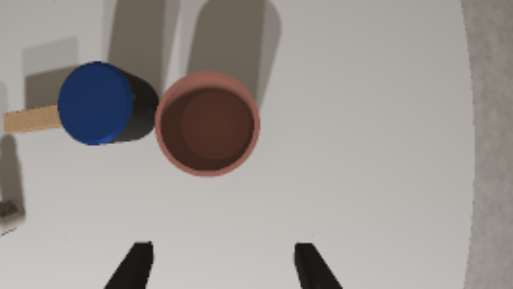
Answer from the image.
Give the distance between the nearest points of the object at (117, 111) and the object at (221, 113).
0.019 m

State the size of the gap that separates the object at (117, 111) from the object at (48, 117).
0.031 m

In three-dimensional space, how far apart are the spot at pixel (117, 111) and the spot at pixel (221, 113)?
0.132 m

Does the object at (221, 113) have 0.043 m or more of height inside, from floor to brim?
yes

